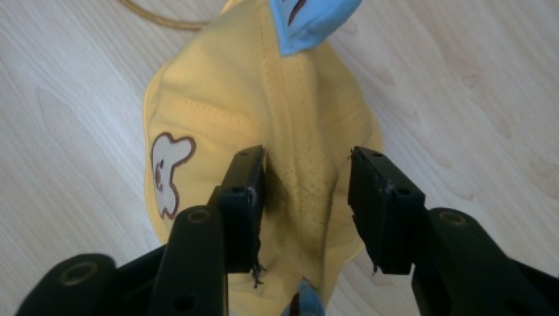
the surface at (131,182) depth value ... 21.3 cm
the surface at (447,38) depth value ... 23.5 cm
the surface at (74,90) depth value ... 21.0 cm
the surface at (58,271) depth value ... 5.3 cm
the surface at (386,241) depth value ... 7.4 cm
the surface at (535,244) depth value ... 24.3 cm
